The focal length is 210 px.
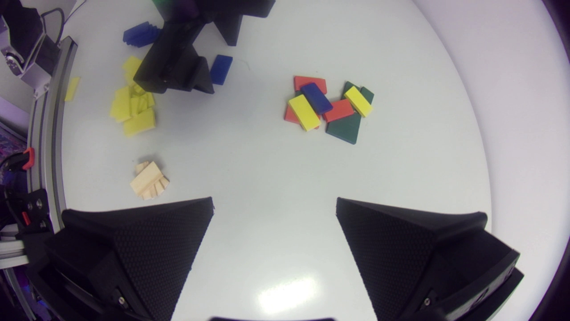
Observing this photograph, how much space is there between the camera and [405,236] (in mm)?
53

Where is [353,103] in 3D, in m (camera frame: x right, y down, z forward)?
(0.099, -0.062, 0.249)

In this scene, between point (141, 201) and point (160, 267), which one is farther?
point (141, 201)

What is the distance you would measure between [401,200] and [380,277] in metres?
0.230

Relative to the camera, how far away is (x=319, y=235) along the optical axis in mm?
220

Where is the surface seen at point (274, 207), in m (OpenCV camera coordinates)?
(-0.003, 0.062, 0.218)

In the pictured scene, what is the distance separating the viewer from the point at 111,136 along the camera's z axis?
0.197 m

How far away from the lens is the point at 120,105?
0.586ft

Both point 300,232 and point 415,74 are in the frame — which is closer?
point 300,232

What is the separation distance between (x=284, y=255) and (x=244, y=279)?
54mm

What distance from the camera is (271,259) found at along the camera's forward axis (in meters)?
0.205

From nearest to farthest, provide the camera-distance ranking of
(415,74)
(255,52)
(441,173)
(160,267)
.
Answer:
(160,267)
(255,52)
(441,173)
(415,74)

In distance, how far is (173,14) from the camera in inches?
4.46

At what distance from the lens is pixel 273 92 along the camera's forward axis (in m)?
0.244

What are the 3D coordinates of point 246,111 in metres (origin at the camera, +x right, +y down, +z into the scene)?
(-0.036, -0.045, 0.233)

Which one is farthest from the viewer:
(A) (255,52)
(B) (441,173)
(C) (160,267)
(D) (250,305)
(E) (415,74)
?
(E) (415,74)

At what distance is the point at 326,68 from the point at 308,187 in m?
0.164

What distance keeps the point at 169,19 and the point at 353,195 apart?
265 mm

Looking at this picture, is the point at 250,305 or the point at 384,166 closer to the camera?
the point at 250,305

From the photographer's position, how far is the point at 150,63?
115 mm

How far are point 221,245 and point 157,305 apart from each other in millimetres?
162

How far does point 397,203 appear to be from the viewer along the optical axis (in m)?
0.245

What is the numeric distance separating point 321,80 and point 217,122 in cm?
14.3
